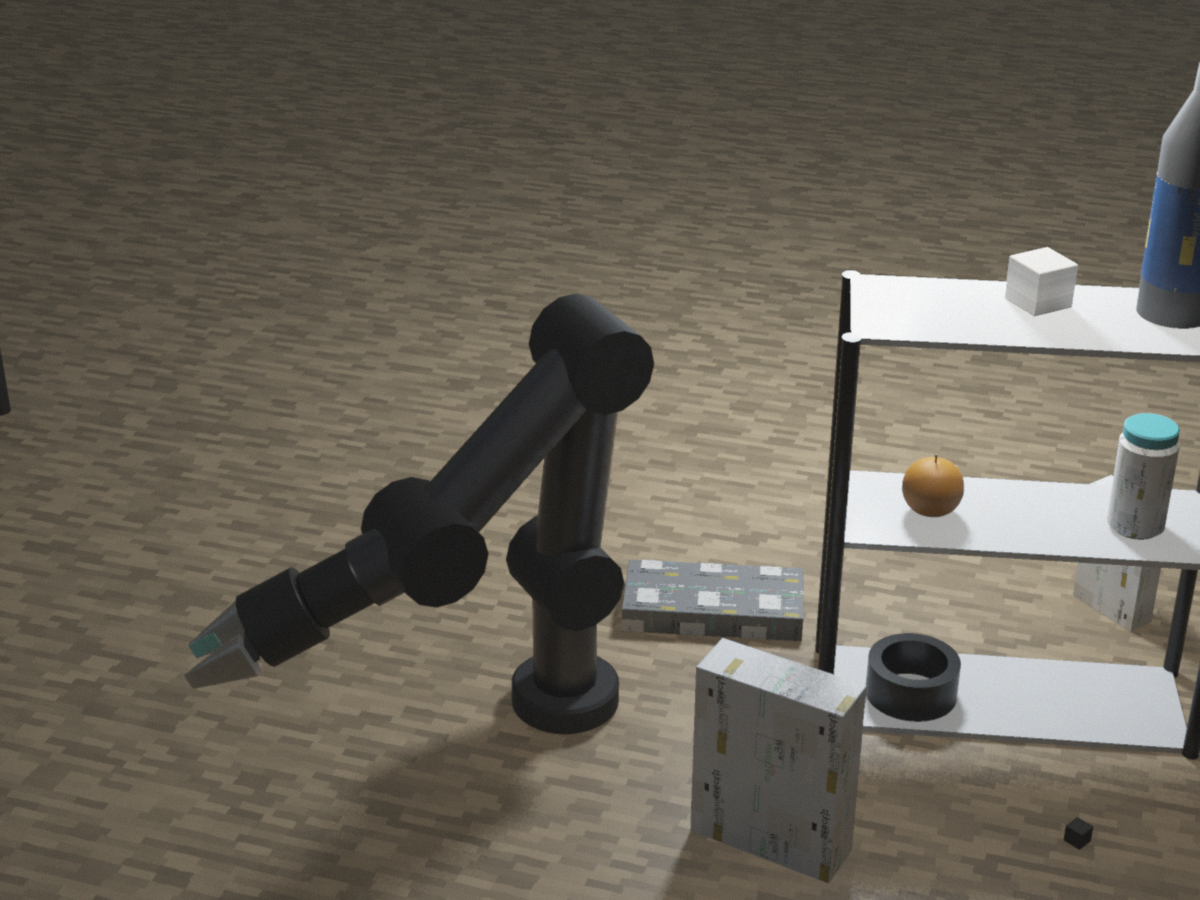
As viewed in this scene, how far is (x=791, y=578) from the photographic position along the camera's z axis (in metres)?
2.37

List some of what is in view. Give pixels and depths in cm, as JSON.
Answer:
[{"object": "block", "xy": [1078, 833], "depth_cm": 198.7}, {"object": "cube", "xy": [1041, 281], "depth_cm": 194.6}]

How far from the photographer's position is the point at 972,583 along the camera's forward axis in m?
2.42

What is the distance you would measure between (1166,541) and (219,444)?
1336 mm

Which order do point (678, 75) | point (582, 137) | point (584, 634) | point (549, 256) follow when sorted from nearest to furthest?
point (584, 634)
point (549, 256)
point (582, 137)
point (678, 75)

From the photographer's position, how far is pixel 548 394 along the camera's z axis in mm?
1944

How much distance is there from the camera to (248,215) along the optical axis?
344.7 cm

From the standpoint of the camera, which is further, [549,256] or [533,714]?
[549,256]

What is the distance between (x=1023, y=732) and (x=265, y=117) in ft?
7.57

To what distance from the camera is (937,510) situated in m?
2.06

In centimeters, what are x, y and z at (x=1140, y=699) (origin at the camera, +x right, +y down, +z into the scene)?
(62.2, 28.7, 220.5)

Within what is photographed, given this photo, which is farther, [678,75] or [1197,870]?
[678,75]

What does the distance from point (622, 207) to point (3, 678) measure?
1609mm

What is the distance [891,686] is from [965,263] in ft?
4.26

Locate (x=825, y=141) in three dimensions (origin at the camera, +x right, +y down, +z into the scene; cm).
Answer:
(44.5, -60.9, 378.1)

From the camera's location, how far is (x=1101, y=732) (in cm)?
215.2

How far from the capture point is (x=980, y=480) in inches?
84.87

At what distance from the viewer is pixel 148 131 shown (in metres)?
3.81
